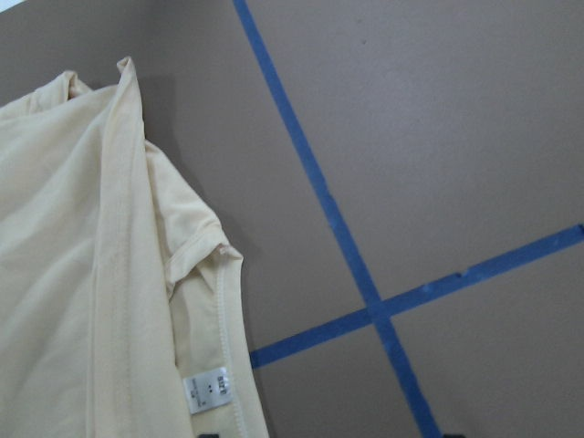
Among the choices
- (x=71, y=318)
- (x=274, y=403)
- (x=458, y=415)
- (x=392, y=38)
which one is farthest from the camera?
(x=392, y=38)

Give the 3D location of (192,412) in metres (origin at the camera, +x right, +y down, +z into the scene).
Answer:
(-0.059, 0.115, 0.248)

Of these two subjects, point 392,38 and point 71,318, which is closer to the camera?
point 71,318

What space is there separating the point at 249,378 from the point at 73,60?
31.4 centimetres

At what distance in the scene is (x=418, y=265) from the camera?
0.824ft

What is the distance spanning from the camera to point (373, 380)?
0.234m

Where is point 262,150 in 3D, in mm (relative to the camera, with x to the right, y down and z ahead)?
(-22, -48, 301)

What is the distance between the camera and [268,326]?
0.846 ft

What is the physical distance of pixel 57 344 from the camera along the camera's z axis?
0.284 meters

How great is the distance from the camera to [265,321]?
25.9 cm

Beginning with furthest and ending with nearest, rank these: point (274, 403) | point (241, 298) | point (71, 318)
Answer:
point (71, 318) > point (241, 298) > point (274, 403)

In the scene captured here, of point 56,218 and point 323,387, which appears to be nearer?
point 323,387

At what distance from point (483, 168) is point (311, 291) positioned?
0.432ft

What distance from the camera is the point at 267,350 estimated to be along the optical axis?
0.253 meters

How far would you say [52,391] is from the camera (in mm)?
274

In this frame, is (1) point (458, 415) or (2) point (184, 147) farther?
(2) point (184, 147)

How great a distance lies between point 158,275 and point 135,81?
159 millimetres

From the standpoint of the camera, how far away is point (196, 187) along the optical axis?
0.994 ft

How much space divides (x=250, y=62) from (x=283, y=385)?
0.236m

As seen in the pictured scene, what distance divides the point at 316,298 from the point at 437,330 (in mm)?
71

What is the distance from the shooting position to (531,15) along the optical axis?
0.961 ft

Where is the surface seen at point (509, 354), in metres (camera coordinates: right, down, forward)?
(0.115, 0.073, 0.224)

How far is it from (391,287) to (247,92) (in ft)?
0.589
